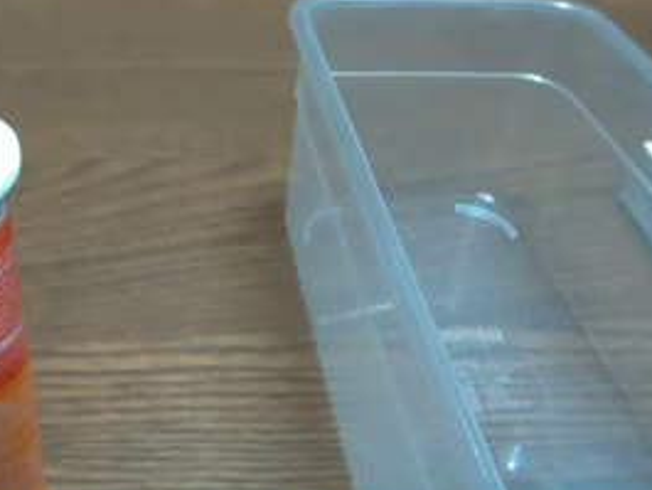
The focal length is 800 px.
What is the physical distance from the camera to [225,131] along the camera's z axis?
0.415m

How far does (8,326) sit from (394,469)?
12.0 centimetres

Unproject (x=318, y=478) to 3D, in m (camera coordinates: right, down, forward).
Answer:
(-0.003, 0.078, 0.268)

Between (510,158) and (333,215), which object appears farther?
(510,158)

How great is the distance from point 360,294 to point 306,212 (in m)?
0.066

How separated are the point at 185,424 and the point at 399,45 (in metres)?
0.172

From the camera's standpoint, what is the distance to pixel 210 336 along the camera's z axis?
1.006 feet

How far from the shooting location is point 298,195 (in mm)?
319

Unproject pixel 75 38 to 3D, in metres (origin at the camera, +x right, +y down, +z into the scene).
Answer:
(-0.151, -0.124, 0.467)

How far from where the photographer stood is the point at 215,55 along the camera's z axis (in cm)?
47.5

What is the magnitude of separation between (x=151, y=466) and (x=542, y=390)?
0.494ft

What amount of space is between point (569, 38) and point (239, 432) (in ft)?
0.673

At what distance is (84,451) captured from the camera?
259mm

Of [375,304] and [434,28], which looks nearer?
[375,304]

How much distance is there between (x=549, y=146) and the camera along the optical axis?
0.367 meters

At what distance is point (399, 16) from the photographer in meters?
0.323

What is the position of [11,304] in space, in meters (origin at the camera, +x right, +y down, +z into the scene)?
(-0.070, 0.013, 0.171)

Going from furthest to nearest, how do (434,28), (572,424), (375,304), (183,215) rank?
(183,215) → (434,28) → (572,424) → (375,304)

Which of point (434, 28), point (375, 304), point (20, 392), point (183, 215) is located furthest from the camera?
point (183, 215)

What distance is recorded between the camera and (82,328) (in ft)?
0.980

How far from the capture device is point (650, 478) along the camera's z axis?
0.292 meters

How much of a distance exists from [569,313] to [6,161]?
260mm

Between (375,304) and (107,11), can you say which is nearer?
(375,304)
